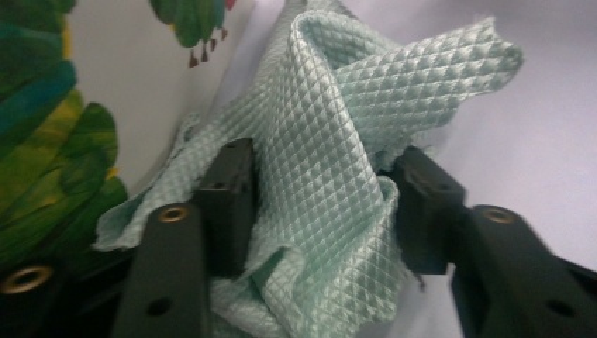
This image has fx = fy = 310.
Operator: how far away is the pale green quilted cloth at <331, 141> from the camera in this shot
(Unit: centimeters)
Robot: I'd estimate 8.4 centimetres.
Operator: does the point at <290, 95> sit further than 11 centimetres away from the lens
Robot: no
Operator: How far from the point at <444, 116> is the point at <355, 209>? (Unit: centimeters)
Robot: I get 3.5 centimetres.
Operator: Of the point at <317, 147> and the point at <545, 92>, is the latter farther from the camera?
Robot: yes
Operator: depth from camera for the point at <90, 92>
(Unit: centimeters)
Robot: 7.9 centimetres from the camera.
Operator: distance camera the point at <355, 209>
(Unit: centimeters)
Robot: Close to 8.6 centimetres.
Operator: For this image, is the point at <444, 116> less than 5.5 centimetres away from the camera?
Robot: no
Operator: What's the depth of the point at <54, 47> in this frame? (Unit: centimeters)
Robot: Estimated at 6.7 centimetres.
